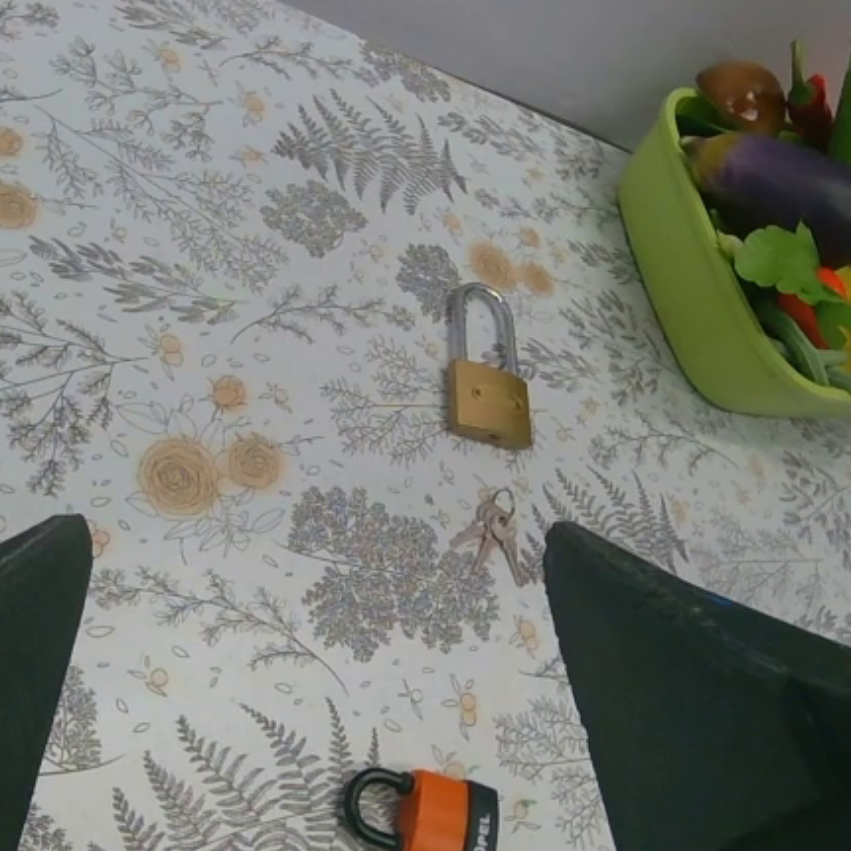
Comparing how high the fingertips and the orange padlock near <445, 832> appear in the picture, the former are higher.
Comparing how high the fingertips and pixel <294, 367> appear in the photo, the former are lower.
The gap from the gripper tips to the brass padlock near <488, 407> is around 0.33 metres.
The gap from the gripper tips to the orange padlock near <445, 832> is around 0.25 metres.
